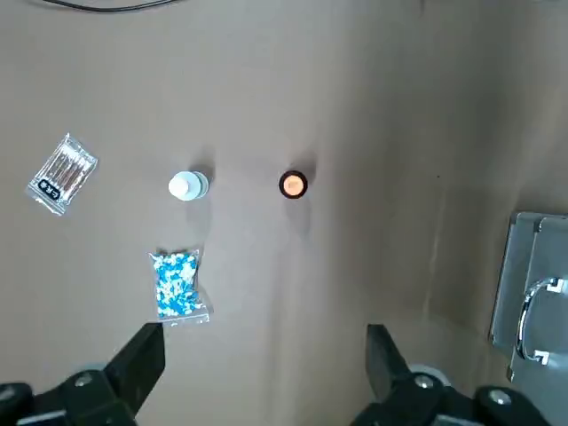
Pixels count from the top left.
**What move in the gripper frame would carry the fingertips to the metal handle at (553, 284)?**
right by 0.335m, then down by 0.065m, then forward by 0.266m

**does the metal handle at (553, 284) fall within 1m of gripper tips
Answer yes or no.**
yes

